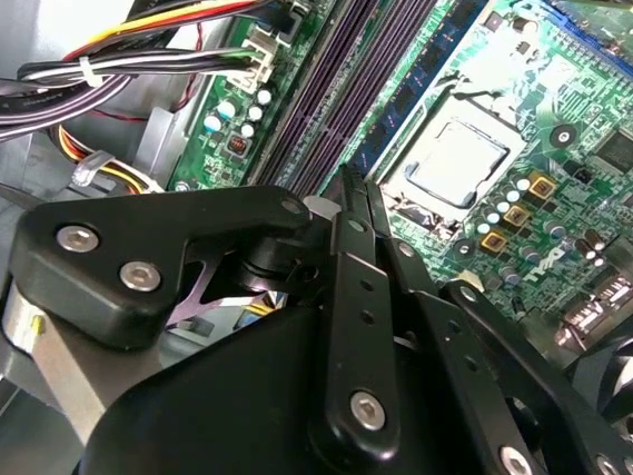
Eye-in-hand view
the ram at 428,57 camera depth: 18.9 cm
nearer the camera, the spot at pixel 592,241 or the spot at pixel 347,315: the spot at pixel 347,315
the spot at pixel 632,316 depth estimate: 19.8 cm
